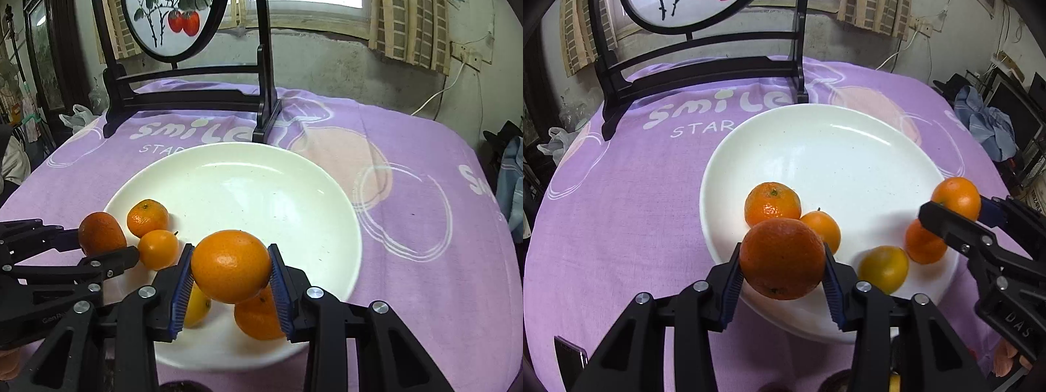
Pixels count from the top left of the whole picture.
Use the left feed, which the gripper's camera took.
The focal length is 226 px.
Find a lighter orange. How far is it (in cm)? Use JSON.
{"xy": [231, 266], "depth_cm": 9.1}
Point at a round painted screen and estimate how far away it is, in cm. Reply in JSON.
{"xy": [176, 3], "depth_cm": 24.9}
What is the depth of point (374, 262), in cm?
17.2
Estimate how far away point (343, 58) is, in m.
0.700
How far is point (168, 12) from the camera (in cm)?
27.2
